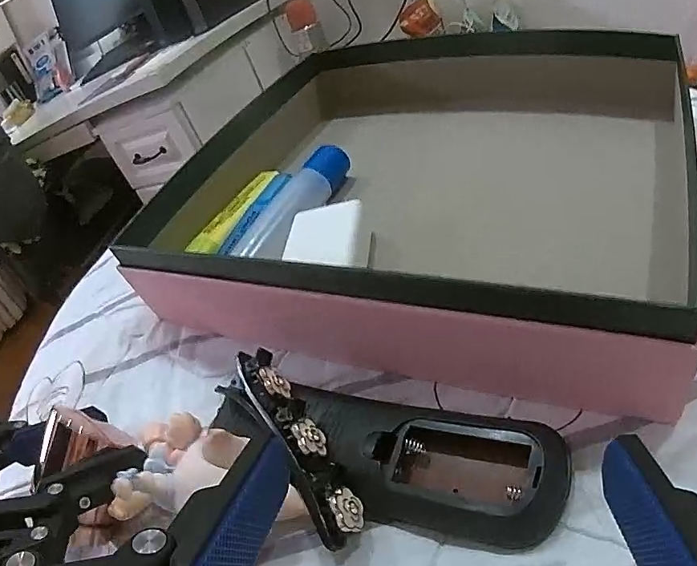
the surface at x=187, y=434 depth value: 175 millimeters
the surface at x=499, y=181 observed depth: 266 millimeters
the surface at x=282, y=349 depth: 234 millimeters
